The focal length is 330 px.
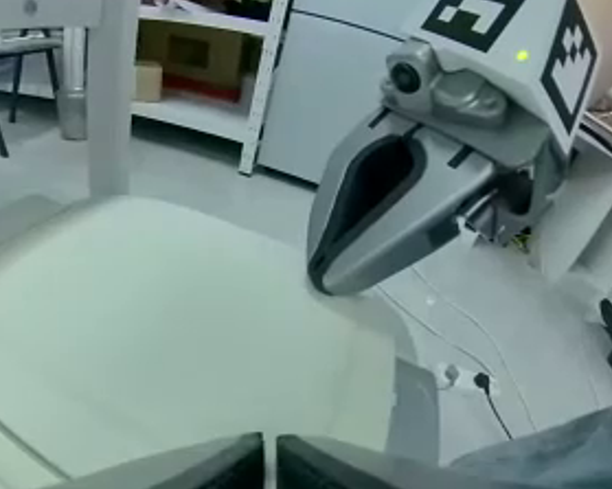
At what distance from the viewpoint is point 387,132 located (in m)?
0.188

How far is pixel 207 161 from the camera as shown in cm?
149.3

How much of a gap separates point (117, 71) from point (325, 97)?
1.073m

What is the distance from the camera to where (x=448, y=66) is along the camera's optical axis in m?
0.154

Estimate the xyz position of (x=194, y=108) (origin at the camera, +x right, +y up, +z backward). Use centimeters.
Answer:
(-54.2, 68.6, -153.3)

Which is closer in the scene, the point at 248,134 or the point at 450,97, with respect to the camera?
the point at 450,97

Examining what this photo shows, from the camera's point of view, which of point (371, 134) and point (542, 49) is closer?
point (542, 49)

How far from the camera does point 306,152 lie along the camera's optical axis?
141.1 centimetres

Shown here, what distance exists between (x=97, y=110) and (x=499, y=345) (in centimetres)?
114.4

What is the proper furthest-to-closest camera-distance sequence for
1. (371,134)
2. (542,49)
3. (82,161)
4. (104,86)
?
1. (82,161)
2. (104,86)
3. (371,134)
4. (542,49)

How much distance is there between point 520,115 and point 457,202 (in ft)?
0.169

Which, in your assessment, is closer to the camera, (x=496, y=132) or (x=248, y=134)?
(x=496, y=132)

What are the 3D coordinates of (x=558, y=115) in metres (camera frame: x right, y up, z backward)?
(0.111, 0.057, -0.126)

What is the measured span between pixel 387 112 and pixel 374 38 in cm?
119.2

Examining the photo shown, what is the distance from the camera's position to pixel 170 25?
1.639 metres

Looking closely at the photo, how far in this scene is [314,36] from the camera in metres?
1.180

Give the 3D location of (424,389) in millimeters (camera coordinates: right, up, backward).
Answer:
(72, -85, -184)

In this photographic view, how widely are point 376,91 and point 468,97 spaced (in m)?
1.225

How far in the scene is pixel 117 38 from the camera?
0.309 metres

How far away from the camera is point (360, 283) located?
0.164 metres

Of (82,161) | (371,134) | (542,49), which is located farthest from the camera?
(82,161)

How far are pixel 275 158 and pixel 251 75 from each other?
66.7 centimetres

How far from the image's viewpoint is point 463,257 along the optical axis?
4.485ft
